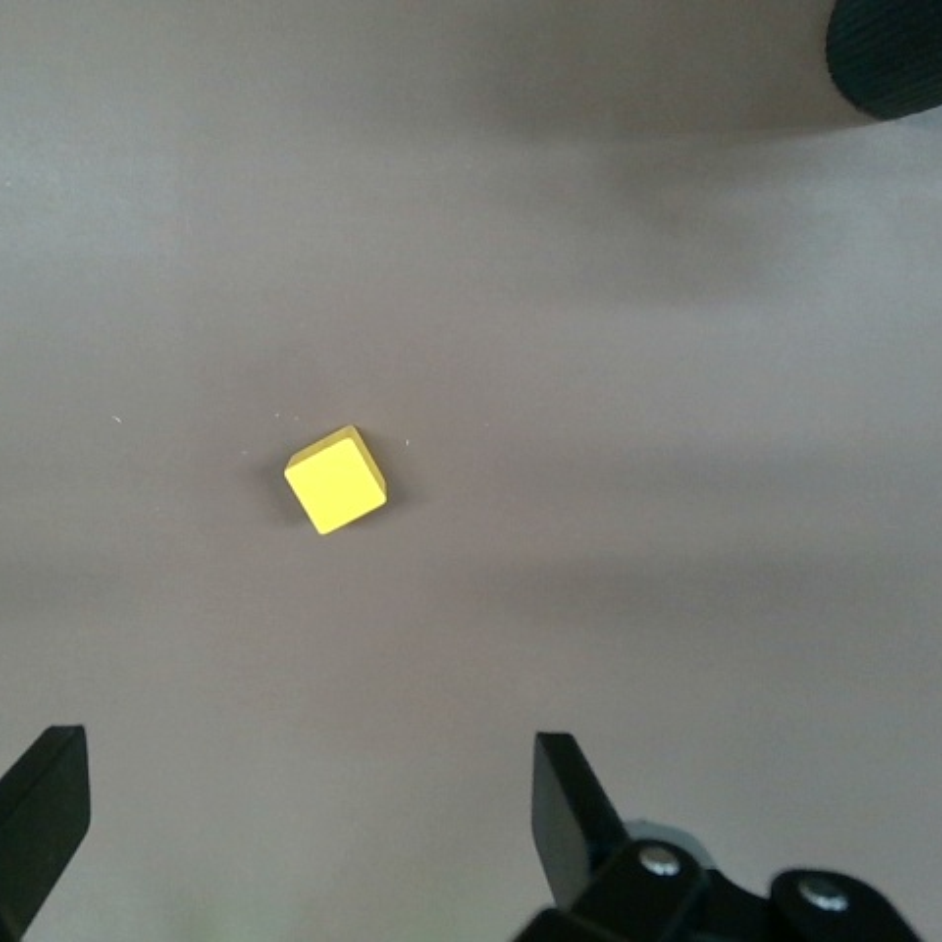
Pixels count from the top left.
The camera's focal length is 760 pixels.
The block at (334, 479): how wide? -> 2.1 inches
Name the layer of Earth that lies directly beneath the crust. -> The mantle
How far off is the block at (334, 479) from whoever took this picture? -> About 18.9 inches.
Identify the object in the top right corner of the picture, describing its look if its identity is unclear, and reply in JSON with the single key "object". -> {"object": "dark, rounded object with a ridged surface"}
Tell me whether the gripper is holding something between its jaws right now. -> No, there is nothing between the gripper's jaws.
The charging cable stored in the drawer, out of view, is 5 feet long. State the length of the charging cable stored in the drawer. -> 5 feet
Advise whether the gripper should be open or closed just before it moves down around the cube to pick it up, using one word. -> Open
